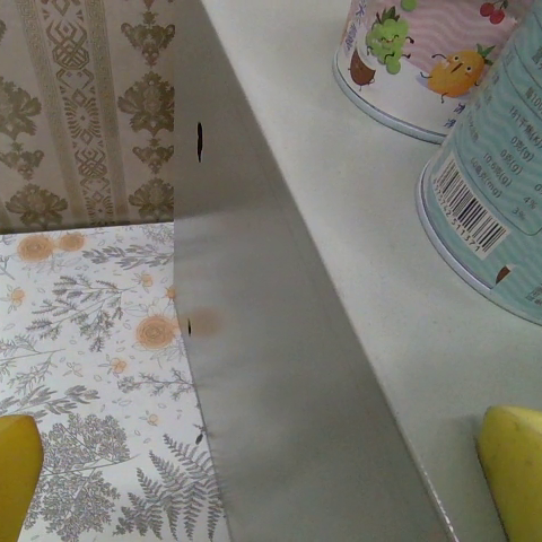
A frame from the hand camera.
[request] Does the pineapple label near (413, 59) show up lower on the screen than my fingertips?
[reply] No.
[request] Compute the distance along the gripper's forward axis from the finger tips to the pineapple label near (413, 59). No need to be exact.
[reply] 8 cm.
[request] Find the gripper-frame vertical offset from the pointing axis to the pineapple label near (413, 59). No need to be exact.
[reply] Up: 7 cm.
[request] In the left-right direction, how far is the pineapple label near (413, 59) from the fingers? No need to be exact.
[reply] Right: 5 cm.
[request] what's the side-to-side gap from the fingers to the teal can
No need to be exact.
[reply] Right: 6 cm.
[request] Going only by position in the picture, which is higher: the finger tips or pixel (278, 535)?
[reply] The finger tips.
